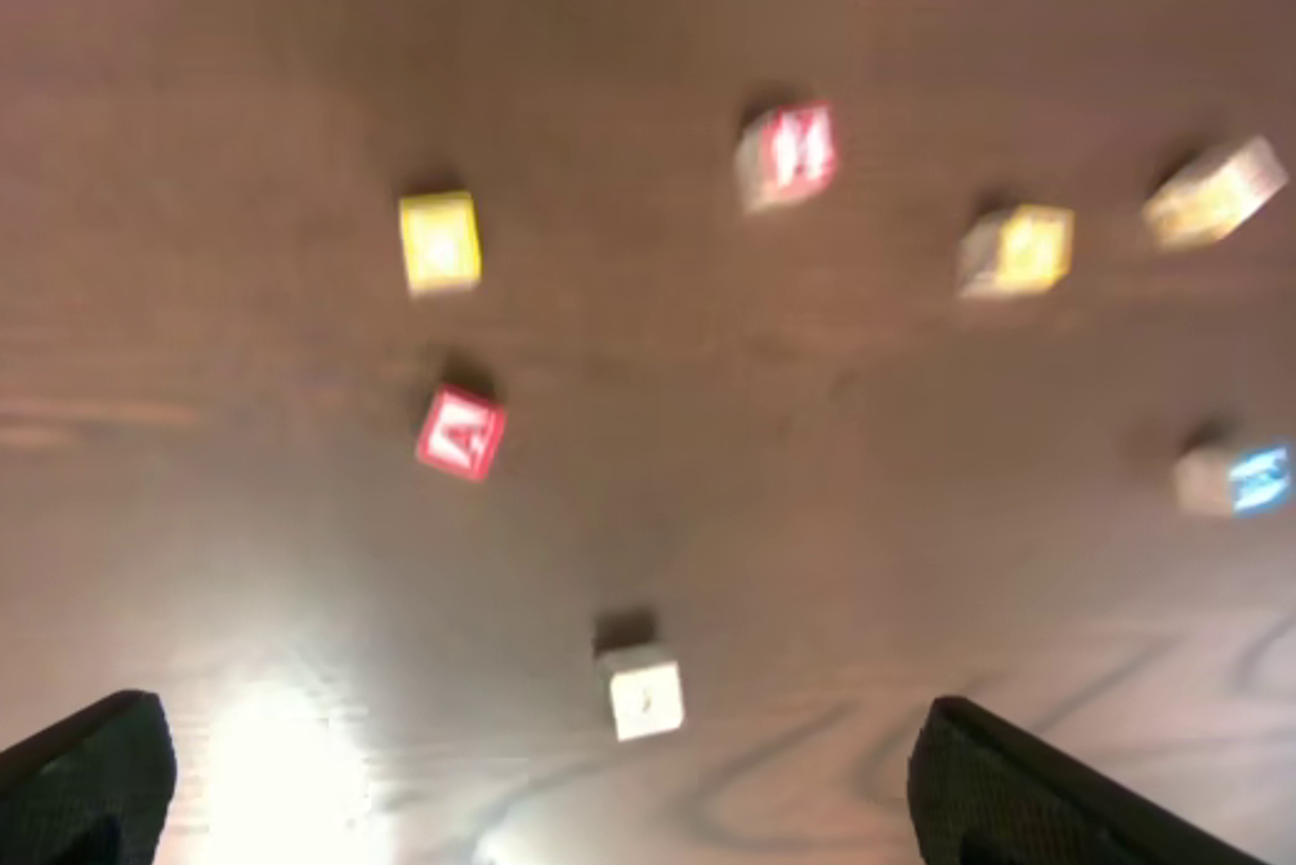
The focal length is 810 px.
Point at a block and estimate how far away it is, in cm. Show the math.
Location: (1217, 190)
Edges: (1192, 165), (1236, 225)
Span in the image = √((1236 − 1192)² + (225 − 165)²) = 74 px
Actual span ≈ 3.7 cm
Depth = focal length × actual span / span in the image = 810 × 3.7 / 74 = 40.5 cm
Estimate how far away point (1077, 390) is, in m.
0.416
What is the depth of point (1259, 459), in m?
0.402
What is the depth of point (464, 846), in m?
0.379
